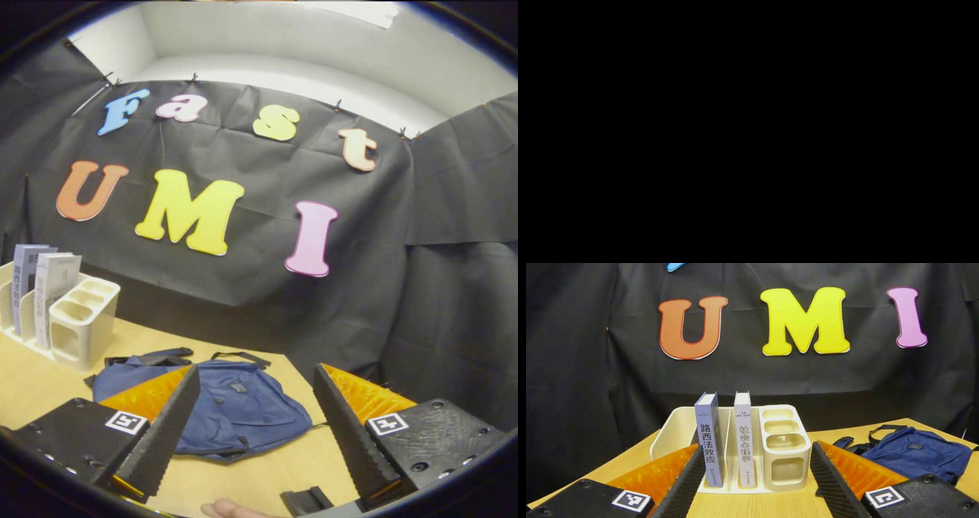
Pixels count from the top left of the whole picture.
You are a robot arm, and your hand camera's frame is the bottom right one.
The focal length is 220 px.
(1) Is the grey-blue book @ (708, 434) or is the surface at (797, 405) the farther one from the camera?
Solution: the surface at (797, 405)
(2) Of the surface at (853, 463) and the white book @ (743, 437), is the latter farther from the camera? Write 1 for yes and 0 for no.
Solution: 1
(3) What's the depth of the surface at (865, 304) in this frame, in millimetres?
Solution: around 659 millimetres
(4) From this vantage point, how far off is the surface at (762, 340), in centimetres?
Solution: around 74.8 centimetres
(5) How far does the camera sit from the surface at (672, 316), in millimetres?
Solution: around 768 millimetres
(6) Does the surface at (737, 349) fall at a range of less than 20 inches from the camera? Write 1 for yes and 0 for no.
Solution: 0
